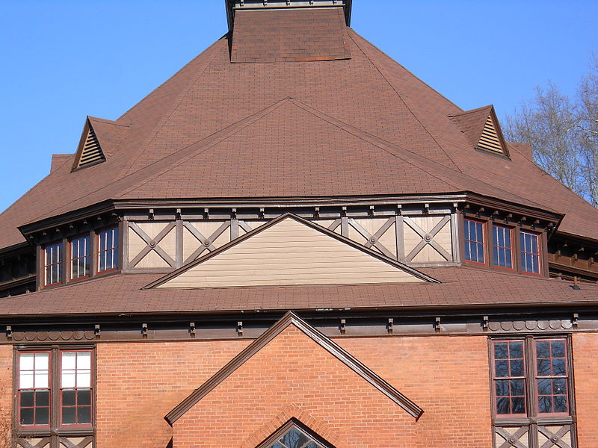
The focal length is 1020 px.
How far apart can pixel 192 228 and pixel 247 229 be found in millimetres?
1332

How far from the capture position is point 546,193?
2986 cm

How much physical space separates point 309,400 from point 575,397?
6.11m

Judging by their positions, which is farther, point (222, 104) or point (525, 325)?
point (222, 104)

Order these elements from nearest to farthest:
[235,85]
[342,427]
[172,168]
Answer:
[342,427] < [172,168] < [235,85]

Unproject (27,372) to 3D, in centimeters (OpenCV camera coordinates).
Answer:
(-600, 328, 2244)

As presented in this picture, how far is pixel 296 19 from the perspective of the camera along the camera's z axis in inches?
1319

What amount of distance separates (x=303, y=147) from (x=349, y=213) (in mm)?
3103

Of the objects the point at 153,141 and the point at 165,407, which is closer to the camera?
the point at 165,407

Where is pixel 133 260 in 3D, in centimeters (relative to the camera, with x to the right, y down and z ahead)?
(-396, 87, 2428)

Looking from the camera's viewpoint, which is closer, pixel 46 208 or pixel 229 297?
pixel 229 297

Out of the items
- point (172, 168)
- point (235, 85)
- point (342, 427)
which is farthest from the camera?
point (235, 85)

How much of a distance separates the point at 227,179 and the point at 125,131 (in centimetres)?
638

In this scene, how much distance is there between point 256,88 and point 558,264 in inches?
403

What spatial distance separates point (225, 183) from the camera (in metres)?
25.0

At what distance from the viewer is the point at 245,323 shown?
73.0 ft

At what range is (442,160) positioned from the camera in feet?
88.2

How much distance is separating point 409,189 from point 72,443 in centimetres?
973

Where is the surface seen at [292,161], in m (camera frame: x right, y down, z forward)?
(-0.16, -1.61, 26.25)

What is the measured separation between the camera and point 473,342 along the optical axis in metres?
22.1

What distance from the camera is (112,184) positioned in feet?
86.6

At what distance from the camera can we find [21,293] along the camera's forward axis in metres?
28.4

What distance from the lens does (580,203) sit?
31094 millimetres
